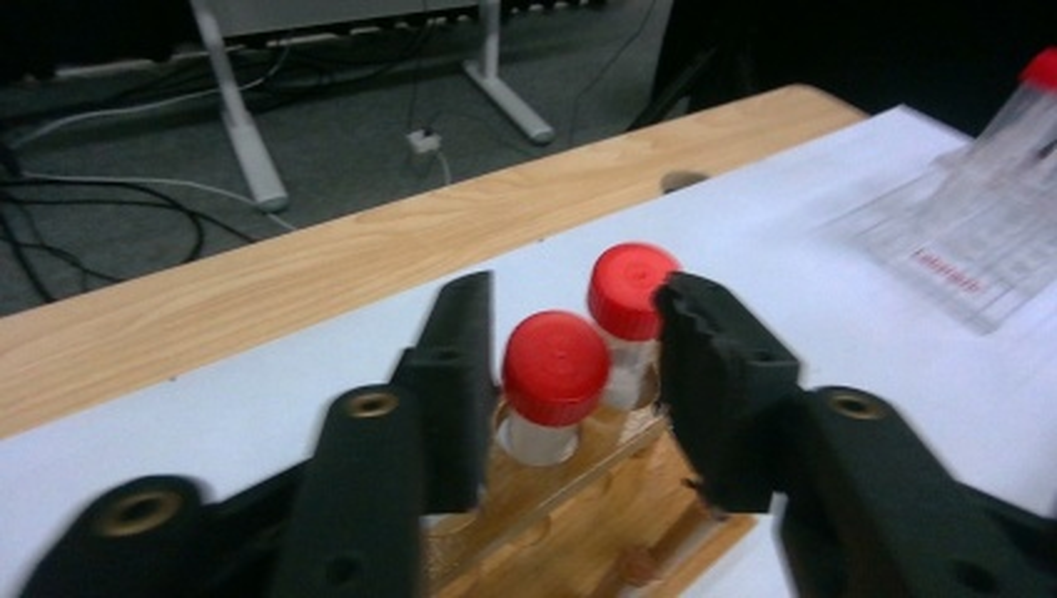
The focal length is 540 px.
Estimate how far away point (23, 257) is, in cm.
109.9
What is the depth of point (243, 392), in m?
0.239
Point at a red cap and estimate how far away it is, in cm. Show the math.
Position in the image: (557, 362)
Edge pixels: (557, 312), (557, 424)
Size in the image = 424 - 312 = 112 px
Real size ≈ 2.1 cm
Depth = focal length × real size / size in the image = 540 × 2.1 / 112 = 10.1 cm
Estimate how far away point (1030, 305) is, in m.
0.324
